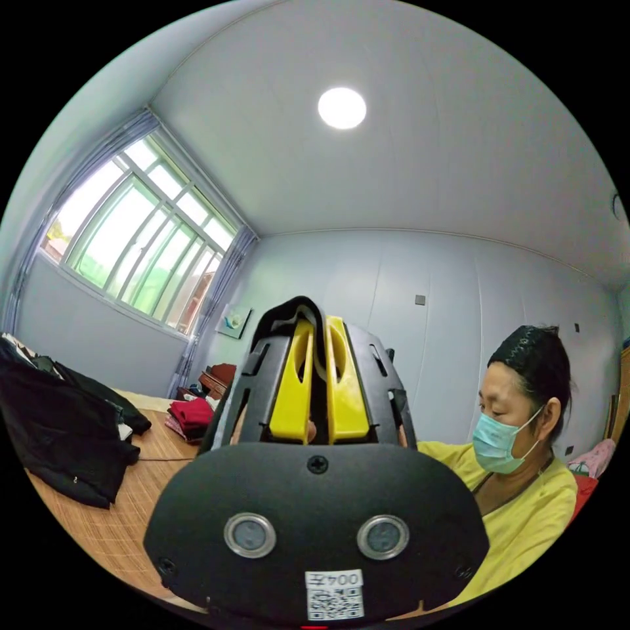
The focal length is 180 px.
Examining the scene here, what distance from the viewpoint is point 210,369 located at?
7.984 feet

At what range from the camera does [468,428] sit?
1.23 metres

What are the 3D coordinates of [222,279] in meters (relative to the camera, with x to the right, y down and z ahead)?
(-1.711, -0.744, 3.008)

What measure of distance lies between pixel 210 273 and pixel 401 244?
3207 millimetres

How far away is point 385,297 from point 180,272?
3056mm

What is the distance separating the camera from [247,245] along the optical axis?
10.920 ft

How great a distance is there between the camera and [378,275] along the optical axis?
2226mm

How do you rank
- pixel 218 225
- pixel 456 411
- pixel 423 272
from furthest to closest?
1. pixel 218 225
2. pixel 423 272
3. pixel 456 411

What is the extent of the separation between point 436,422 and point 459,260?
195.6 cm

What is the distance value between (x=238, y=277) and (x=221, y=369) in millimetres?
1708

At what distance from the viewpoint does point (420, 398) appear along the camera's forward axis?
5.008 feet

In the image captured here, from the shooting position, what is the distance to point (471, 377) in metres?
1.41

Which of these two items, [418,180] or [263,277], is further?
[263,277]

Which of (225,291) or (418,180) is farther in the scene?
(225,291)

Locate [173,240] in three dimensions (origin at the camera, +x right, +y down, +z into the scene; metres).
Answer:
(-2.230, -1.235, 2.173)

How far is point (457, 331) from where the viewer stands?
1.64 meters

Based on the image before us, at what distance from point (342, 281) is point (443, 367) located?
1.58 metres

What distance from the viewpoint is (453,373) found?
1501 millimetres

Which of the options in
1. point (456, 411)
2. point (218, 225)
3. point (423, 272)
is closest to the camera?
point (456, 411)

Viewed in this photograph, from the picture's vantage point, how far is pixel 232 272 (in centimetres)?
315.7

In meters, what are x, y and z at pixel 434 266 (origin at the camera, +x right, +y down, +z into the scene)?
(1.465, -0.684, 2.017)

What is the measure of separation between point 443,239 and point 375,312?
60.73 inches

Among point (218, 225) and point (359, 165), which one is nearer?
point (359, 165)
